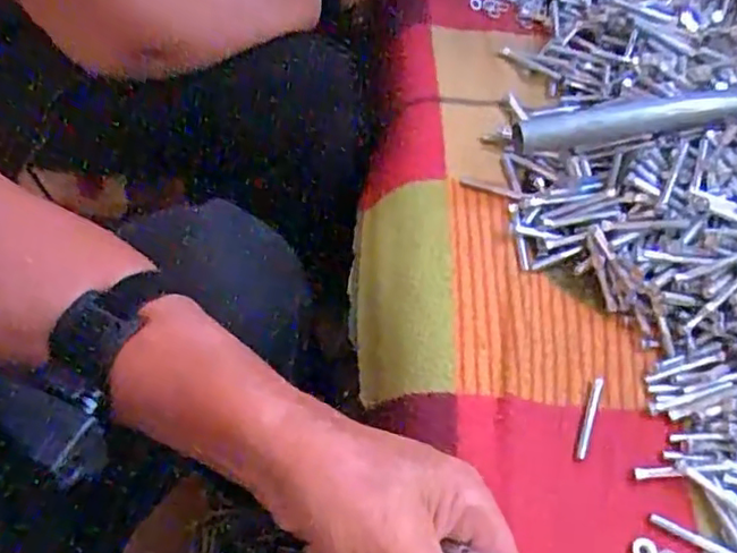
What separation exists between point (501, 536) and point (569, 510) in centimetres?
12.3

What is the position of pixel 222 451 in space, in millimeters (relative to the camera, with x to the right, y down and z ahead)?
(-69, 83, 319)

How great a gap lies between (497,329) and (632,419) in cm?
10.6

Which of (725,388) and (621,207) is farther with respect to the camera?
(621,207)

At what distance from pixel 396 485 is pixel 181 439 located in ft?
0.364

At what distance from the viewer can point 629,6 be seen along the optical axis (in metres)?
0.588

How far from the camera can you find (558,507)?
16.13 inches

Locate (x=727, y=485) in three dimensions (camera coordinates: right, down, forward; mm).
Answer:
(224, 130, 420)

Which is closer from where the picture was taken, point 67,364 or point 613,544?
point 67,364

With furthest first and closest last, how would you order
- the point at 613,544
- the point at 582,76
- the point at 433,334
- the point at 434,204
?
the point at 582,76 > the point at 434,204 > the point at 433,334 > the point at 613,544

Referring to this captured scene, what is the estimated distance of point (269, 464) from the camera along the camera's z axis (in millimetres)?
303

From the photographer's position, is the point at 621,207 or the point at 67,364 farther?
the point at 621,207

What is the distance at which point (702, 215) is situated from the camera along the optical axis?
0.468m

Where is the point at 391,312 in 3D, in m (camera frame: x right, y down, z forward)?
(0.017, 0.026, 0.490)

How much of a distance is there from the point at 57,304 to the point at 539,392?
0.296 m

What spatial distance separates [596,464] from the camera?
429 mm

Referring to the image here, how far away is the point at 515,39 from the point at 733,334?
1.047 ft

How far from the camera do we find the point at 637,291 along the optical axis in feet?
1.531

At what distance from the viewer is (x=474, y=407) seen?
0.431 meters

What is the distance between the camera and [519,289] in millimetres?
478

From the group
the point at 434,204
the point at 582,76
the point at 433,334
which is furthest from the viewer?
the point at 582,76

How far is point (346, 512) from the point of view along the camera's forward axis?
28.6cm

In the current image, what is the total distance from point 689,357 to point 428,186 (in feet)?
0.728
